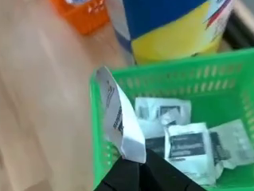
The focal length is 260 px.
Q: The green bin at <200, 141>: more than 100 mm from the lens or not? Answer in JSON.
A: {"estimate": true}
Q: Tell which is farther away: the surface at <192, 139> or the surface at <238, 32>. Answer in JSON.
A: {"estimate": "surface at <238, 32>"}
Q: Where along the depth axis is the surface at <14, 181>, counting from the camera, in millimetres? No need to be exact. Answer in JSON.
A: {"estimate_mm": 258}
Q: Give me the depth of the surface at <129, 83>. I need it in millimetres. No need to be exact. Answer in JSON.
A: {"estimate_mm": 244}
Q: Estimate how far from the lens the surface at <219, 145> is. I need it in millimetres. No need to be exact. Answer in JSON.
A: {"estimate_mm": 239}
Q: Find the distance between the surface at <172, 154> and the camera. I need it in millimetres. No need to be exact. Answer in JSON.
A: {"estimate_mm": 227}
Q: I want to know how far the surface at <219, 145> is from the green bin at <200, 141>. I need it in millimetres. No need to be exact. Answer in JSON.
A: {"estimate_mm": 22}
